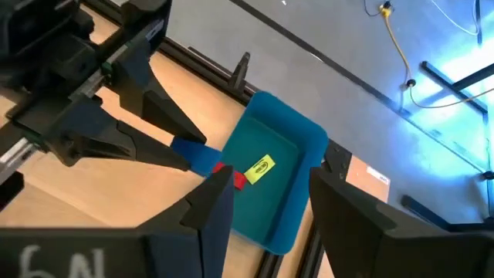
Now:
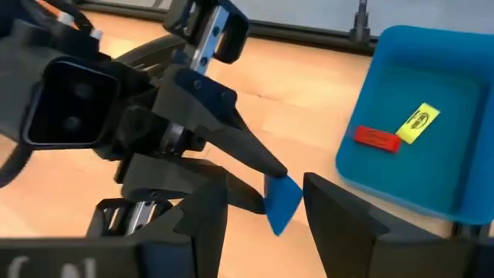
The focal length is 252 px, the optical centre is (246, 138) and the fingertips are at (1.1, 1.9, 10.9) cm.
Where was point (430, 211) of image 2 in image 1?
[253, 244]
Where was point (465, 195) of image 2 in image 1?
[276, 231]
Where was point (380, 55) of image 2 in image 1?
[249, 109]
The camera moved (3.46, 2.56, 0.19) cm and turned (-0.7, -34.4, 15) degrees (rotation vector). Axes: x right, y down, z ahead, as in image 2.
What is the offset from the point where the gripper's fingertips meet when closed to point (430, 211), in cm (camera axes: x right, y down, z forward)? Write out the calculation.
Same point in image 1: (253, 244)
Lens distortion: small
With the camera's turn undone = (253, 244) rotated by (0.7, 34.4, -15) degrees = (466, 239)
Parallax in x = 466 - 430 = 36 px
Pixels from centre = 466 - 246 = 220 px
Depth = (focal length * move right - pixels from centre * move ahead) / parallax = (252 * 3.46 - 220 * 0.19) / 36 = (871.92 - 41.8) / 36 = 830.12 / 36 = 23.1 cm
Right of the camera: about 17.2 cm
Down from the camera: about 6.9 cm
From the fingertips = (right, down, depth) - fingertips = (17.2, 6.9, 23.1) - (1.1, 1.9, 10.9) = (16.1, 5.0, 12.2) cm
If I closed now, would that point be between the fingertips? no
